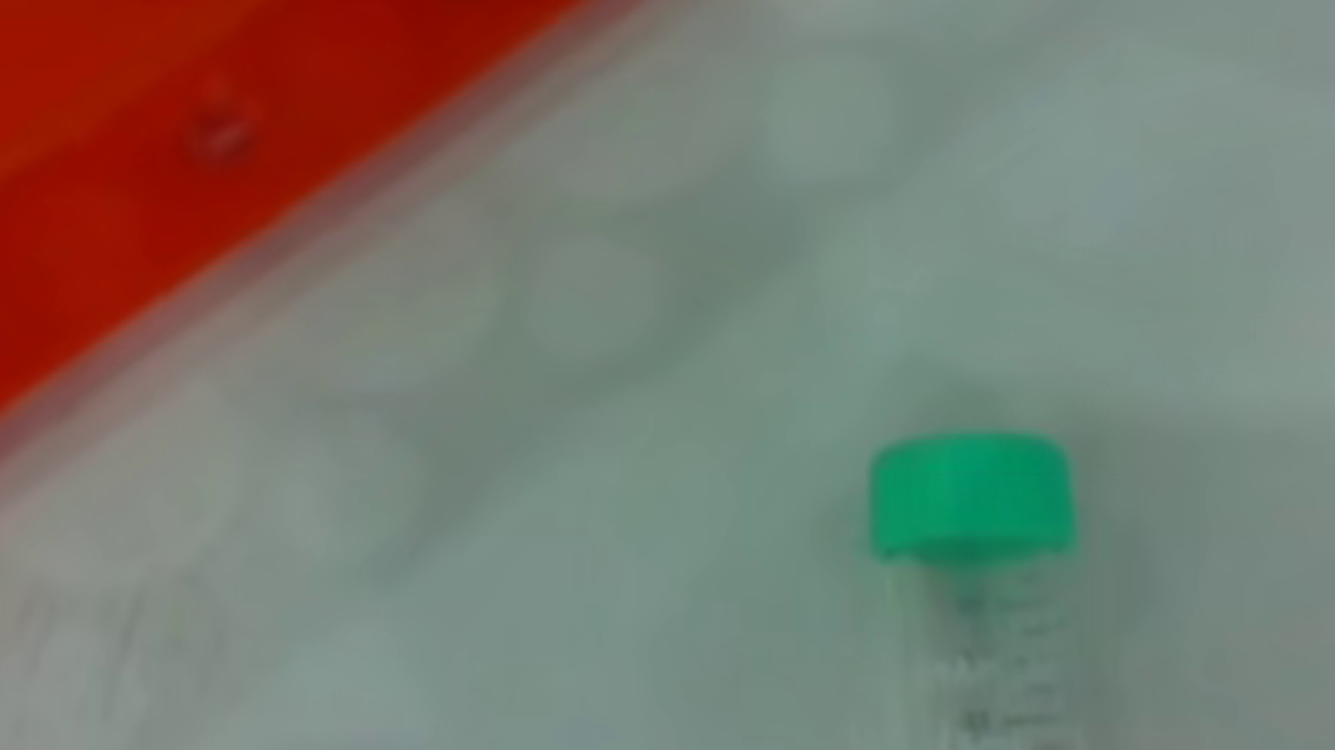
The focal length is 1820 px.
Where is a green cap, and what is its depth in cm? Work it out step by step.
Position in the image: (953, 495)
Edges: (873, 505), (1071, 492)
Size in the image = sqrt((1071 - 873)**2 + (505 - 492)**2) = 198 px
Real size ~ 2.0 cm
Depth = focal length * real size / size in the image = 1820 * 2.0 / 198 = 18.4 cm
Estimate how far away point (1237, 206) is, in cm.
20.8
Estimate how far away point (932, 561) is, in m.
0.191
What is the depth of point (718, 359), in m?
0.198
